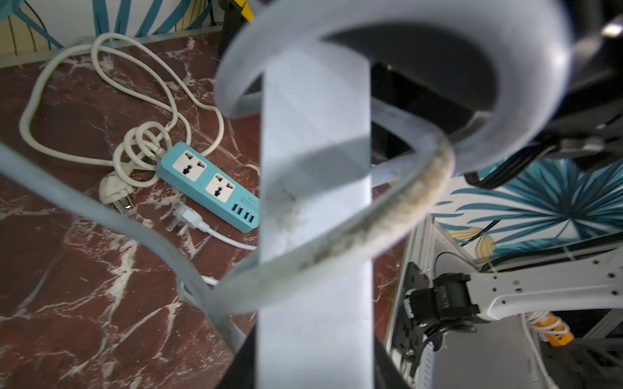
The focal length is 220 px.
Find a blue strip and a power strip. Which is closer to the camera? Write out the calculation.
Blue strip: pixel (163, 30), depth: about 47.3 cm
Power strip: pixel (185, 169), depth: about 30.5 cm
Comparison: 30.5 < 47.3
Answer: power strip
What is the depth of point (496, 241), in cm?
66.2
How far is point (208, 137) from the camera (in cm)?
40.8
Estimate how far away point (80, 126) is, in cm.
30.8
